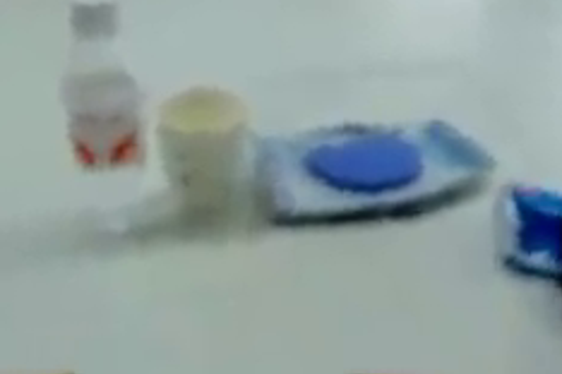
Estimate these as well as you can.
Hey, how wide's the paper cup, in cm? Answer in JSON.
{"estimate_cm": 6.3}
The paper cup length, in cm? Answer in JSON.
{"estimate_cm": 9.5}
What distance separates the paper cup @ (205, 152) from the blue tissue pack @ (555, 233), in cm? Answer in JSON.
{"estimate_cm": 28.5}
